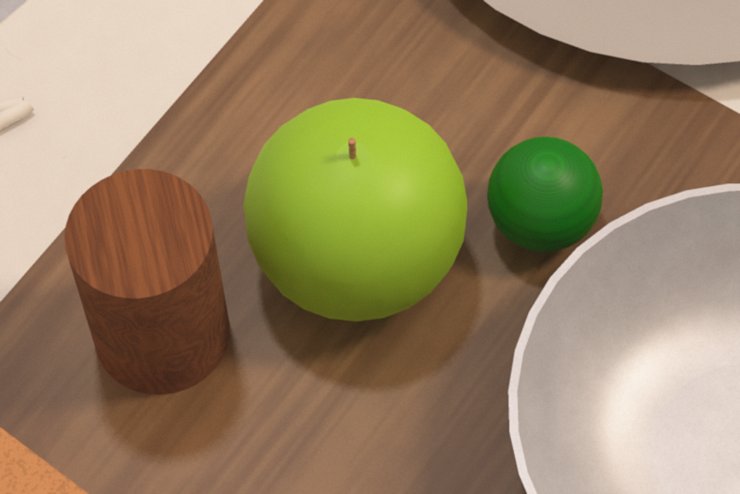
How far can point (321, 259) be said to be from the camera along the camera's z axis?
0.740 metres

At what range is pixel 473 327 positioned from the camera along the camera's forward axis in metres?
0.791

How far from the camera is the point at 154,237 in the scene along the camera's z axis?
0.725 meters

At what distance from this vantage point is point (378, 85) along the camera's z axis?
2.769 feet

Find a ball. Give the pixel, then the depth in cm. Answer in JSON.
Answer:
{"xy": [545, 194], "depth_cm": 77.2}

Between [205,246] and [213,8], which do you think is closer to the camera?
[205,246]

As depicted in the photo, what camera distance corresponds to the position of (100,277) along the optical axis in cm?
71.8

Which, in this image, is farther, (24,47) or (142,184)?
(24,47)

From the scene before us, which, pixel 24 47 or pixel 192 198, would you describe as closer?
pixel 192 198

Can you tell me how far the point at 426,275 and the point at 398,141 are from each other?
1.90 inches

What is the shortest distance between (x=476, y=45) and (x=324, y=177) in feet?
0.456

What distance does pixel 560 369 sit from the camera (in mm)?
758

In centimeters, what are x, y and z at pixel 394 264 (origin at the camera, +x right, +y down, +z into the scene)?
(0.8, 0.6, 74.2)

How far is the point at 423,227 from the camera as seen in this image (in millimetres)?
742

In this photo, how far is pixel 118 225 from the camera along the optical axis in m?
0.728

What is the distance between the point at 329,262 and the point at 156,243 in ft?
0.199

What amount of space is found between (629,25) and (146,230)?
22.5 cm

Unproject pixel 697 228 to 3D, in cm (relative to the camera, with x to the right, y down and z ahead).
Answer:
(11.9, -0.7, 77.5)
